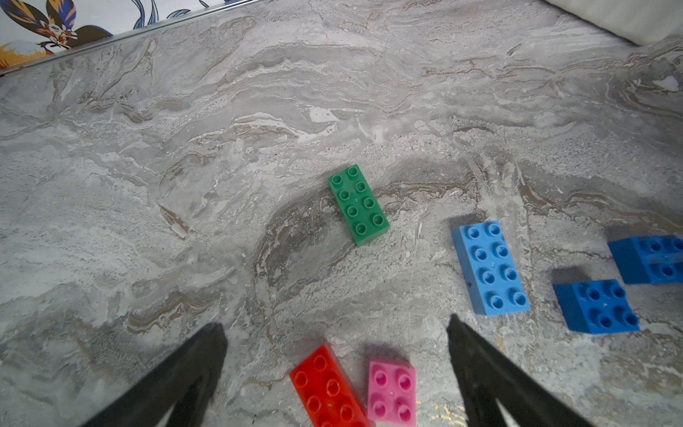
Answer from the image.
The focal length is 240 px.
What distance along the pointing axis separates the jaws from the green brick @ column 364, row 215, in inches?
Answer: Approx. 5 in
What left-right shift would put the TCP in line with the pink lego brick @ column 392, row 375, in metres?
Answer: Right: 0.04 m
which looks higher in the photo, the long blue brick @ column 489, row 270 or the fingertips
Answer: The long blue brick @ column 489, row 270
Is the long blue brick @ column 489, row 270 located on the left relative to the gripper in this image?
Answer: No
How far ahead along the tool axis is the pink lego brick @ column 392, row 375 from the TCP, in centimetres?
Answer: Approx. 3 cm
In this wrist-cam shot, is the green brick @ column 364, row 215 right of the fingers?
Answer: Yes
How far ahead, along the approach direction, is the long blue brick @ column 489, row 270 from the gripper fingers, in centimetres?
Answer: Approx. 8 cm
